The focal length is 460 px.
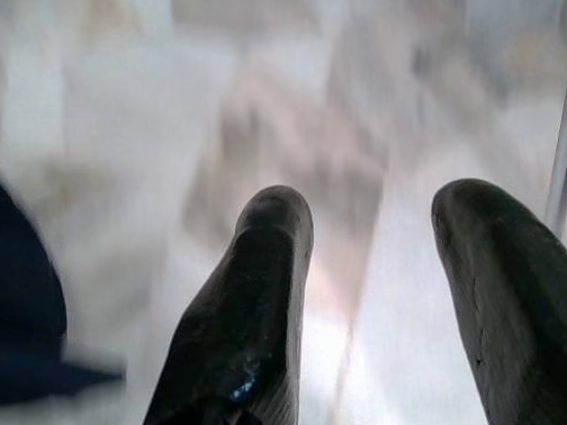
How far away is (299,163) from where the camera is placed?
78.1 cm

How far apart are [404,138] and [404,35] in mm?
228

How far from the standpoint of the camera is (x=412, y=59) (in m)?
0.853

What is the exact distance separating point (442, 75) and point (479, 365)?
862 mm

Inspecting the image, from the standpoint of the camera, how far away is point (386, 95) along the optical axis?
0.827 m

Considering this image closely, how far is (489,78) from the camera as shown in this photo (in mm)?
841

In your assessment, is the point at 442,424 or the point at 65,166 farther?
the point at 65,166

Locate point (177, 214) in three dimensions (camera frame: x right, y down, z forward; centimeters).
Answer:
(-18.1, 0.3, 77.9)

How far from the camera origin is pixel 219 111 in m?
0.825

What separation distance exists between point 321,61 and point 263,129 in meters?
0.179

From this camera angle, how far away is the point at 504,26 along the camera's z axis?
883mm

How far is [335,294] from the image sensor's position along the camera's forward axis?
27.05 inches

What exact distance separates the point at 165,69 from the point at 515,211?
86.5 cm

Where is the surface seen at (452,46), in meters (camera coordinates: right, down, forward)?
(0.329, -0.322, 0.864)

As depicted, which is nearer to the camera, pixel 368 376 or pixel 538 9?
pixel 368 376

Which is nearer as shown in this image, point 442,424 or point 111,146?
point 442,424

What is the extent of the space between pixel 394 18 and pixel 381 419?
2.386 ft

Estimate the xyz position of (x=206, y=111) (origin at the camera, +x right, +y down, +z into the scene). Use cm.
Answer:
(-13.9, -18.2, 82.7)

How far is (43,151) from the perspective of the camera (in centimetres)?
82.2

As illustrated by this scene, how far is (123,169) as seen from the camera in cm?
81.2

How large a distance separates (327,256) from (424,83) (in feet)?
1.269
